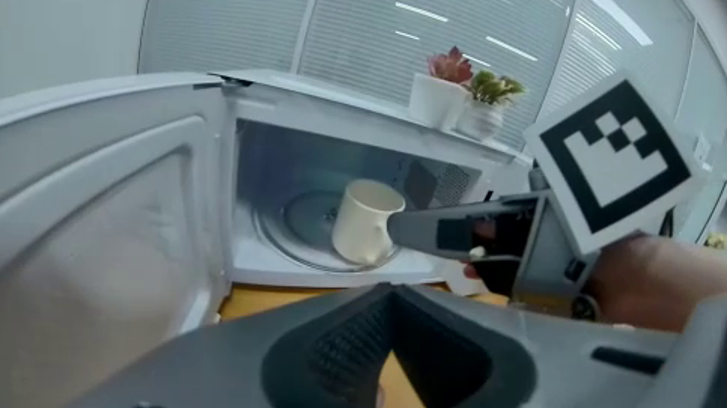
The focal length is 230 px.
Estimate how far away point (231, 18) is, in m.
0.769
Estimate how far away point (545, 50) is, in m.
0.836
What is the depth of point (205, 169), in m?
0.144
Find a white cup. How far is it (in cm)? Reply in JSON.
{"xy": [360, 237], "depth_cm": 27.1}
